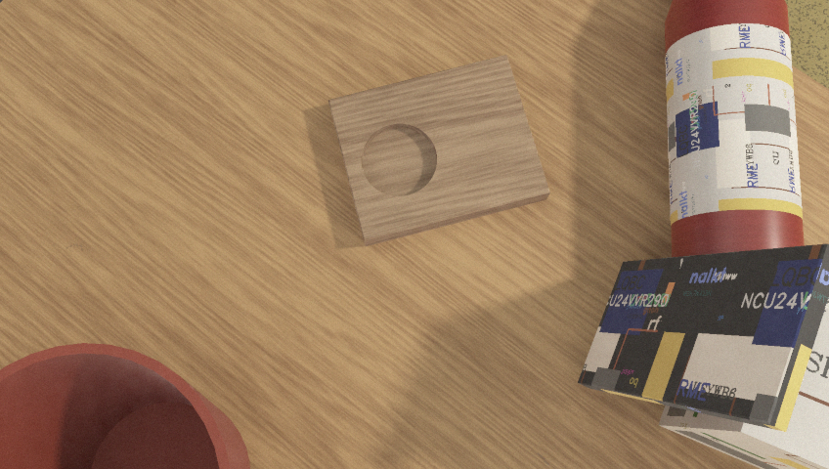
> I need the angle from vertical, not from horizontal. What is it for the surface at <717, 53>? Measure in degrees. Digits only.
61
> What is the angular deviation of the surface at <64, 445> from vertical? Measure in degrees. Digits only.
10
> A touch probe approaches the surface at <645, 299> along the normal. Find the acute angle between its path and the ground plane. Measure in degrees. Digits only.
19
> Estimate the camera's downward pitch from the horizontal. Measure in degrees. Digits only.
77
